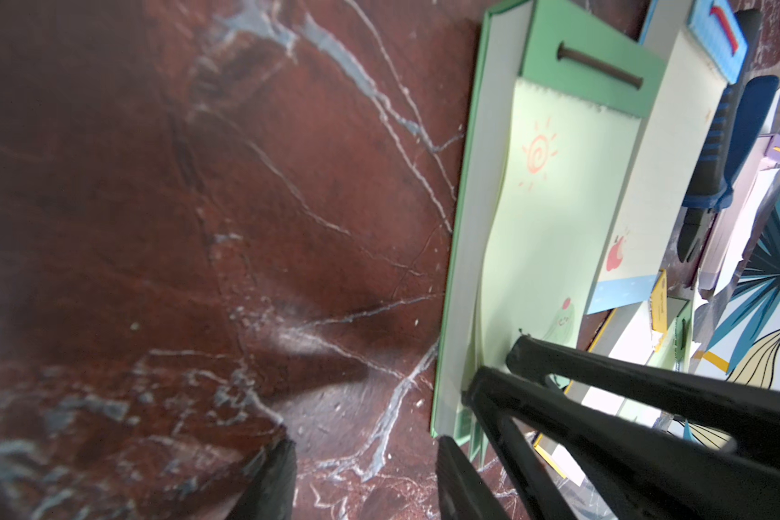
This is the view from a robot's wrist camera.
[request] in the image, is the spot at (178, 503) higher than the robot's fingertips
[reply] no
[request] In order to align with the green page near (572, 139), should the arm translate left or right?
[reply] right
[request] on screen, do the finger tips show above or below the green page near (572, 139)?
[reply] below
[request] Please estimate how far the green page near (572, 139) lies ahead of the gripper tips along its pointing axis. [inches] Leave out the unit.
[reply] 2.2
